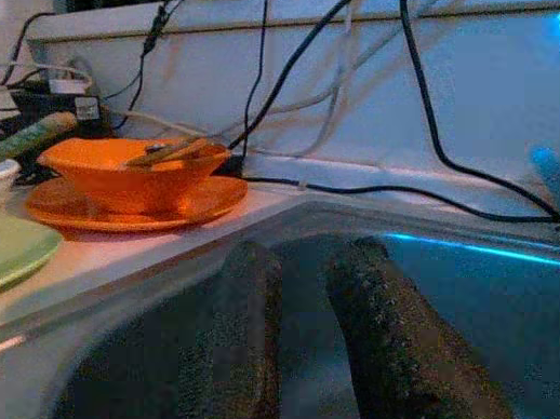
### Tell me how far into the scene the orange bowl at (136,172) sits, measured from the camera.
The estimated depth of the orange bowl at (136,172) from the camera is 36cm.

### I'd like to know the distance between the spot at pixel (30,9) and the spot at pixel (343,83).
The estimated distance from the spot at pixel (343,83) to the spot at pixel (30,9) is 63cm.

### depth from camera for the spot at pixel (30,9)
The z-distance from the camera to the spot at pixel (30,9) is 78cm.

